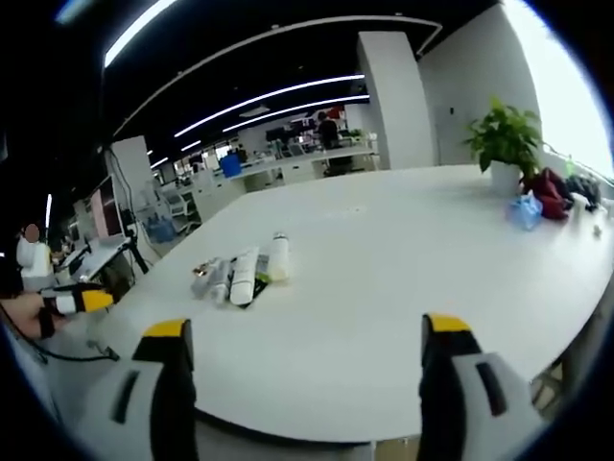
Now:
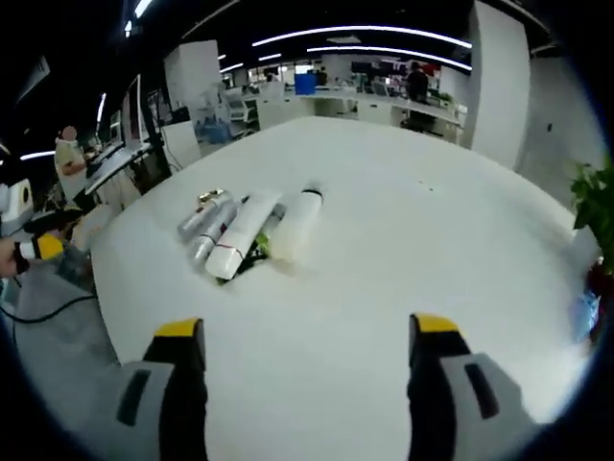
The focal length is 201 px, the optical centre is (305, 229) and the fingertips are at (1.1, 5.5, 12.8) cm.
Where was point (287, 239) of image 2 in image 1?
[278, 265]
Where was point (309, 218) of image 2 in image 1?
[286, 252]
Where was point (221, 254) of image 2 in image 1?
[239, 287]
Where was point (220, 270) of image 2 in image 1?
[244, 296]
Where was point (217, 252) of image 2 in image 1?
[235, 287]
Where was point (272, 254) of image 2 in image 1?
[272, 278]
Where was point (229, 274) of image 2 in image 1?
[250, 298]
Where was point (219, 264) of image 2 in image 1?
[242, 293]
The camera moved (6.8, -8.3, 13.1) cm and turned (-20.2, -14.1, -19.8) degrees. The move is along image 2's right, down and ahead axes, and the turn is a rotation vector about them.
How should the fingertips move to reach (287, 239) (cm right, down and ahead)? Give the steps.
In image 1: (278, 265)
Lens distortion: small
Without the rotation = (278, 265) rotated by (20.2, 14.1, 19.8) degrees = (329, 192)
Disparity in y = 192 - 239 = -47 px
Pixels from centre = 192 - 229 = -37 px
Depth = (focal length * move down - pixels from centre * move ahead) / disparity = (201 * (-8.3) - (-37) * 13.1) / (-47) = (-1668.3 - (-484.7)) / (-47) = -1183.6 / (-47) = 25.2 cm
Right of the camera = (x - centre x) * depth / focal length = (287 - 305) * 25.2 / 201 = -2.3 cm
Down from the camera = (y - centre y) * depth / focal length = (239 - 229) * 25.2 / 201 = 1.3 cm
From the fingertips = (right, down, depth) - fingertips = (-2.3, 1.3, 25.2) - (1.1, 5.5, 12.8) = (-3.4, -4.2, 12.4) cm
Between the fingers? no
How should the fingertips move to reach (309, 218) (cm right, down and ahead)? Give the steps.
In image 1: (286, 252)
Lens distortion: small
Without the rotation = (286, 252) rotated by (20.2, 14.1, 19.8) degrees = (341, 182)
Disparity in y = 182 - 218 = -36 px
Pixels from centre = 182 - 229 = -47 px
Depth = (focal length * move down - pixels from centre * move ahead) / disparity = (201 * (-8.3) - (-47) * 13.1) / (-36) = (-1668.3 - (-615.7)) / (-36) = -1052.6 / (-36) = 29.2 cm
Right of the camera = (x - centre x) * depth / focal length = (309 - 305) * 29.2 / 201 = 0.6 cm
Down from the camera = (y - centre y) * depth / focal length = (218 - 229) * 29.2 / 201 = -1.6 cm
From the fingertips = (right, down, depth) - fingertips = (0.6, -1.6, 29.2) - (1.1, 5.5, 12.8) = (-0.5, -7.1, 16.4) cm
Between the fingers? no
